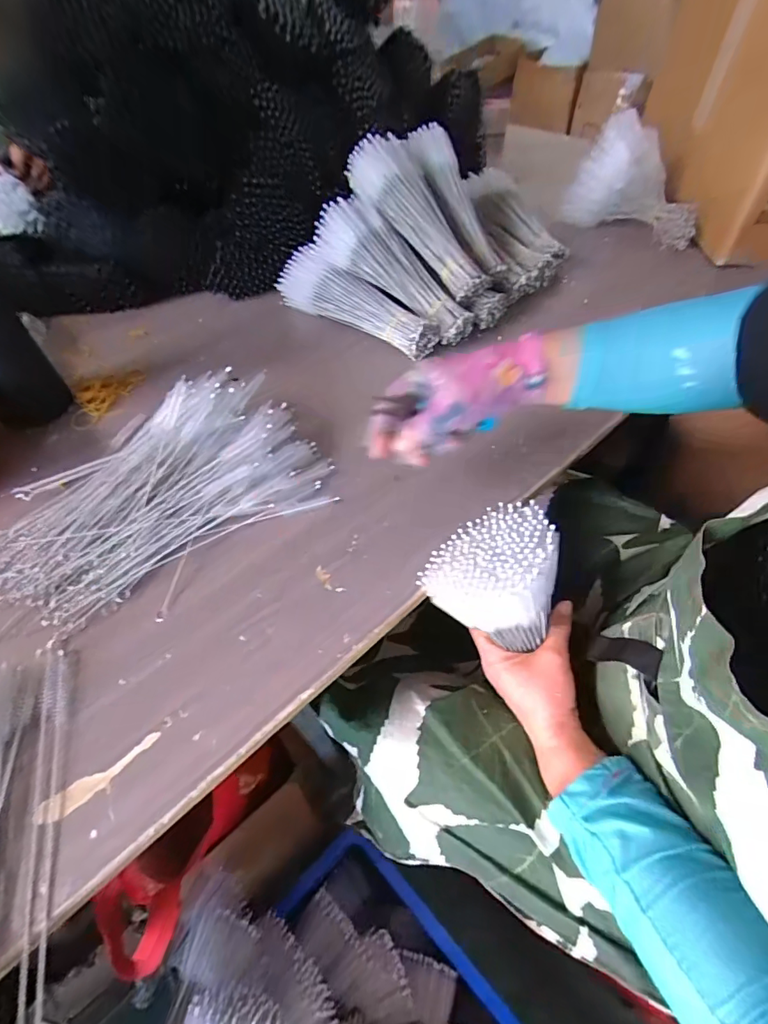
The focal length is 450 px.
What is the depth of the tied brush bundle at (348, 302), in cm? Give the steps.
Endpoints: (286, 264), (424, 356)
Real size ≈ 22.8 cm
Size in the image = √((424 - 286)² + (356 - 264)²) = 166 px
Distance from the camera = focal length · real size / size in the image = 450 · 22.8 / 166 = 61.8 cm
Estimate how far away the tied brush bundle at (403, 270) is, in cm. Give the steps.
Endpoints: (322, 212), (474, 327)
Real size ≈ 25.8 cm
Size in the image = √((474 - 322)² + (327 - 212)²) = 191 px
Distance from the camera = focal length · real size / size in the image = 450 · 25.8 / 191 = 60.8 cm
